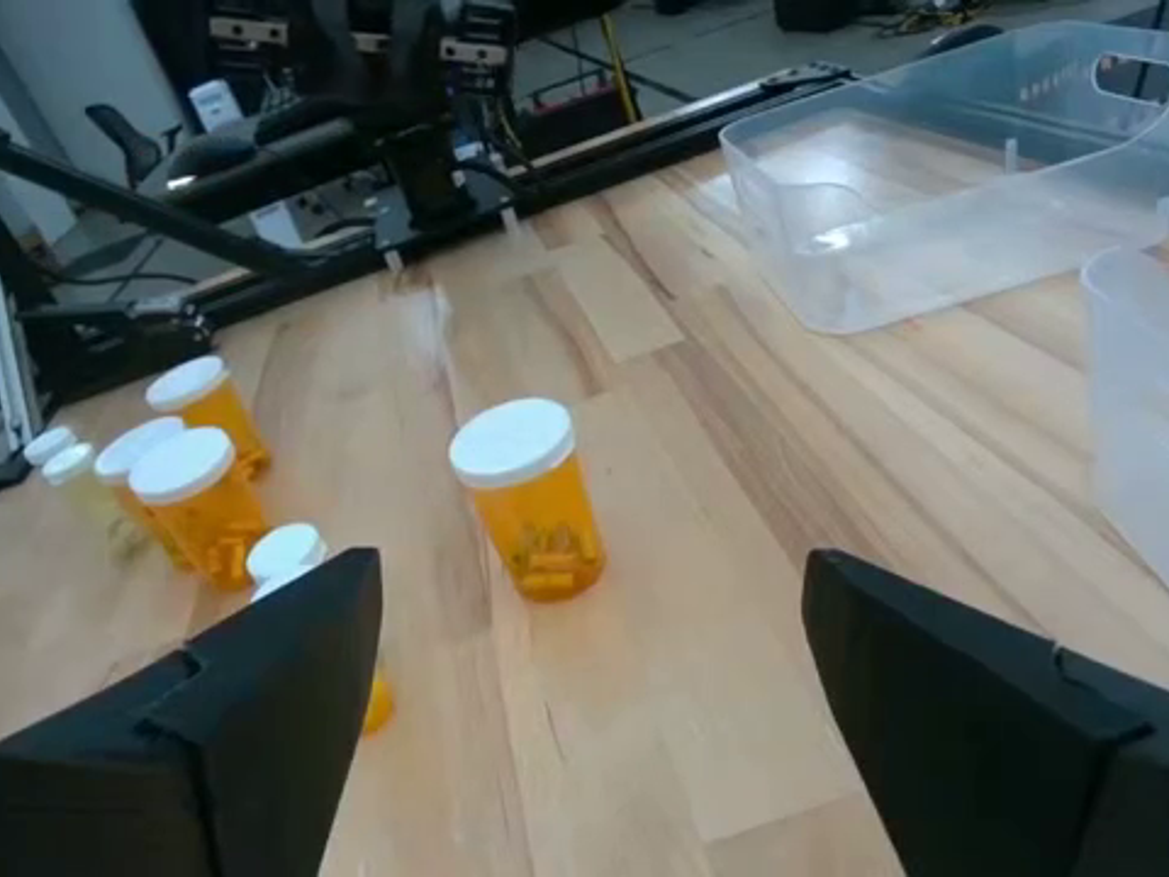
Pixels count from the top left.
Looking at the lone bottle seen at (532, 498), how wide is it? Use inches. approx. 1.5 inches
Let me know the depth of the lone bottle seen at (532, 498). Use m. approx. 0.274 metres
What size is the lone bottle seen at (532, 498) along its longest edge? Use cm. approx. 7.5 centimetres
